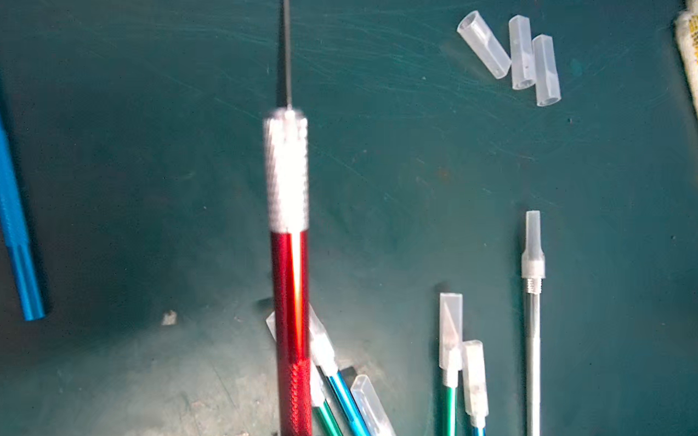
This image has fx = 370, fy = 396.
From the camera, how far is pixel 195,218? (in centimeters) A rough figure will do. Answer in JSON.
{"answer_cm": 15}

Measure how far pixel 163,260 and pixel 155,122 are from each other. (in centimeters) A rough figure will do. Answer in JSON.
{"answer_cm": 5}

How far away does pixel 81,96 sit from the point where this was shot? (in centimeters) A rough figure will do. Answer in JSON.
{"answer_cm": 13}

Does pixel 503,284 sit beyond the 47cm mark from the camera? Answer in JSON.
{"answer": false}

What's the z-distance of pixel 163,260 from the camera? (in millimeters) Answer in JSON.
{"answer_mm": 145}

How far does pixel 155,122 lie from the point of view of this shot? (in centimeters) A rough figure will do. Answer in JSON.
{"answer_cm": 14}

